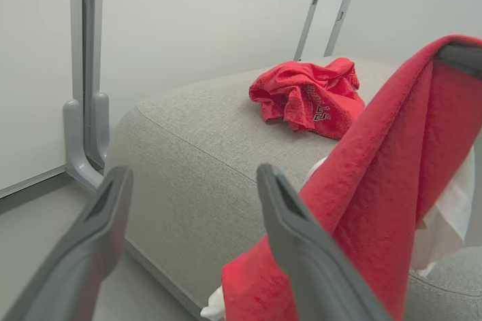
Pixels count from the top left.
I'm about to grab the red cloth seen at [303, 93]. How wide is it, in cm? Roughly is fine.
9 cm or so.

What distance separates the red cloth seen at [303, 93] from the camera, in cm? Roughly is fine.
The red cloth seen at [303, 93] sits about 43 cm away.

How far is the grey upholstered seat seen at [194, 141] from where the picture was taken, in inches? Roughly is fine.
The camera is 18 in from the grey upholstered seat seen at [194, 141].

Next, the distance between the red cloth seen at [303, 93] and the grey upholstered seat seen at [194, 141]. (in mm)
It comes to 156 mm.

